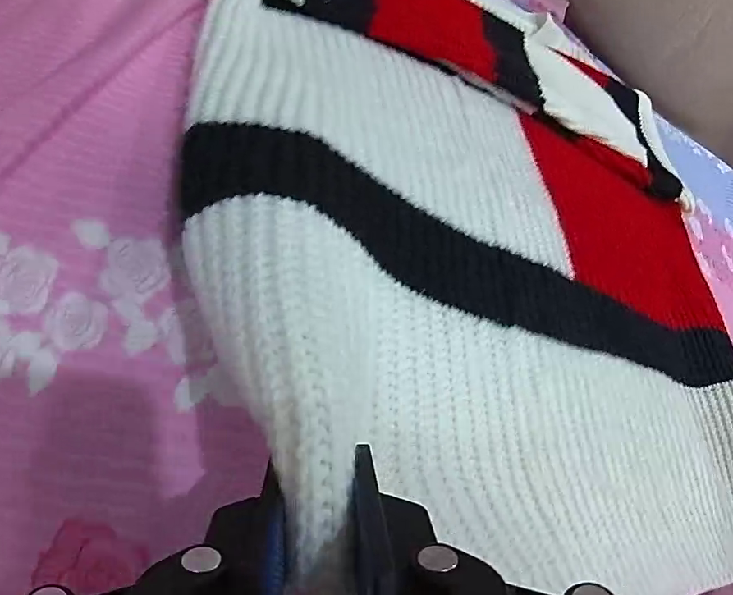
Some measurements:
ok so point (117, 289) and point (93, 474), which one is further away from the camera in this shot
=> point (117, 289)
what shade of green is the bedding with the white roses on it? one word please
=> pink
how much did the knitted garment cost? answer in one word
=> unknown
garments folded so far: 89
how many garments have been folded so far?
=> 89 garments have been folded so far.
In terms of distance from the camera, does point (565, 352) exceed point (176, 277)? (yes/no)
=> yes
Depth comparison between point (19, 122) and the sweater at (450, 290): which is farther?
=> the sweater at (450, 290)
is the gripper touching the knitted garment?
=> yes, the knit fabric is between its two fingers.
